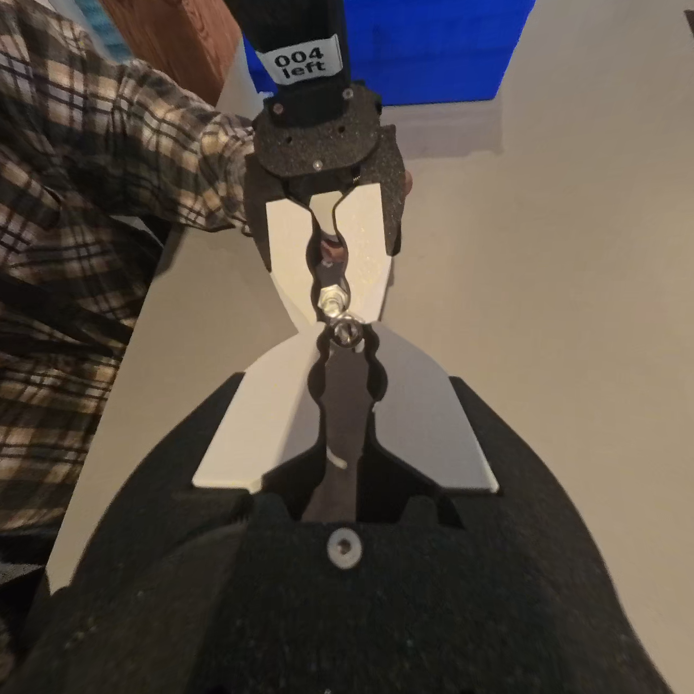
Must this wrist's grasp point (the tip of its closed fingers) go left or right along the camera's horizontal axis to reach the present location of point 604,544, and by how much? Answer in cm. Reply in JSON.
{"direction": "right", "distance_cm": 17.6}

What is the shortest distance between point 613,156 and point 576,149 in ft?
0.114

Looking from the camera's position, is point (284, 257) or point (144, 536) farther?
point (284, 257)

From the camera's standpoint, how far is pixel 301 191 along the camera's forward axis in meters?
0.175

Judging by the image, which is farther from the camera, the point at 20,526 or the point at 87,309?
the point at 87,309

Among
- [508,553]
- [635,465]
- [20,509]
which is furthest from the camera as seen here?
[20,509]

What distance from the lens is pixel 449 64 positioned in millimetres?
309

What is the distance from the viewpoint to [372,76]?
1.080 feet

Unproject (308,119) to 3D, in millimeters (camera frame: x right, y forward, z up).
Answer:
(-22, 164, 128)

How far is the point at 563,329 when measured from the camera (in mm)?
248

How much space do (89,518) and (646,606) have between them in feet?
1.365

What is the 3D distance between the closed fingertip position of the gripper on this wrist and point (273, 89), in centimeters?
38.7

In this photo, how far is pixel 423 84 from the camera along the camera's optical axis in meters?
0.333

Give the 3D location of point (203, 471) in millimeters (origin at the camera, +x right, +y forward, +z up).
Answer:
(-32, 65, -28)

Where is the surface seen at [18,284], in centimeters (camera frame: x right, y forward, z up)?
(-29.2, 25.9, 5.5)

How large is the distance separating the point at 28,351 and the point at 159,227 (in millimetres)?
278

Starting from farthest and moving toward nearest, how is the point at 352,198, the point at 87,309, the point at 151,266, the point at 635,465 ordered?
1. the point at 151,266
2. the point at 87,309
3. the point at 635,465
4. the point at 352,198

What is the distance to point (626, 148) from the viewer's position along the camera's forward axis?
0.974 ft

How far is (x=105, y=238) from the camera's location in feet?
1.109

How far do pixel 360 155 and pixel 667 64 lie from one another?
44.1 cm

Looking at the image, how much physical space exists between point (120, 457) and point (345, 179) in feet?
0.975

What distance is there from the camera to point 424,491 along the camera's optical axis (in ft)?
0.208

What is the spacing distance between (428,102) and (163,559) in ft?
1.529

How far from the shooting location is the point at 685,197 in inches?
10.70

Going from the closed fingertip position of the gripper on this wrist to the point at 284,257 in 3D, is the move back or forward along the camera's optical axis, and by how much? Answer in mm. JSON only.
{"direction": "forward", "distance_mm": 23}

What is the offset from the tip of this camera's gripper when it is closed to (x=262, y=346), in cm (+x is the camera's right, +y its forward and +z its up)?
(-8.1, 13.6, -0.9)

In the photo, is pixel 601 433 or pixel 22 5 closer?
pixel 601 433
